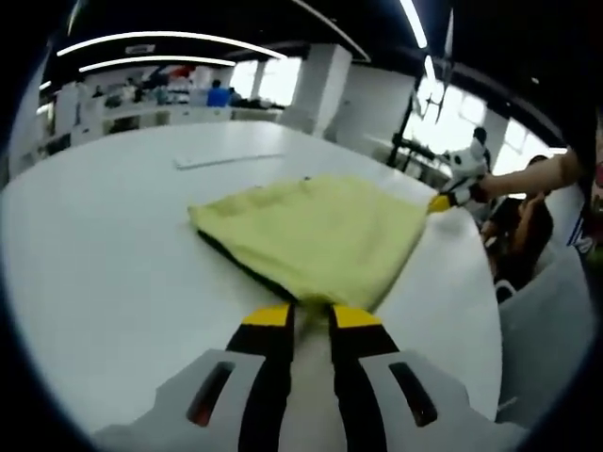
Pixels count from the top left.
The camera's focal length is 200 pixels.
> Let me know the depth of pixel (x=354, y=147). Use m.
4.460
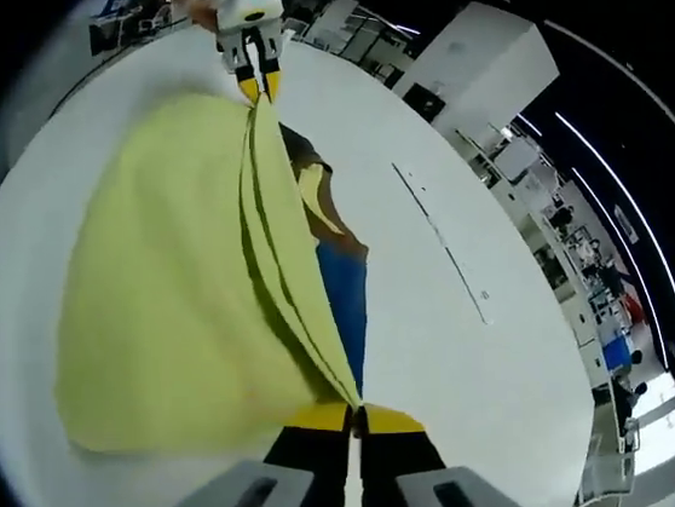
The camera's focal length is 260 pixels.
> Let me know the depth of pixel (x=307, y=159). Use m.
0.265
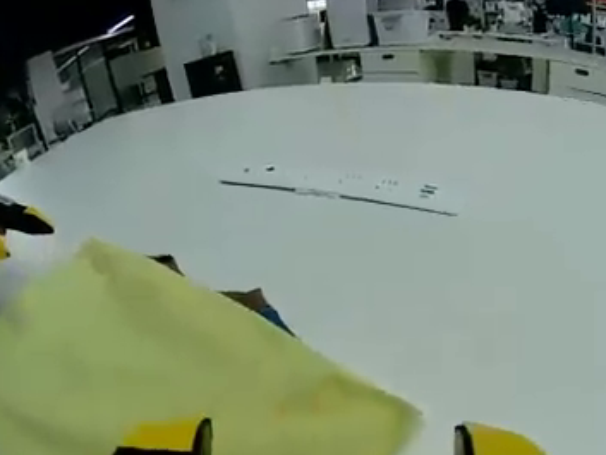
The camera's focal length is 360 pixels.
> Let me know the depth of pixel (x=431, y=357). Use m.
0.178
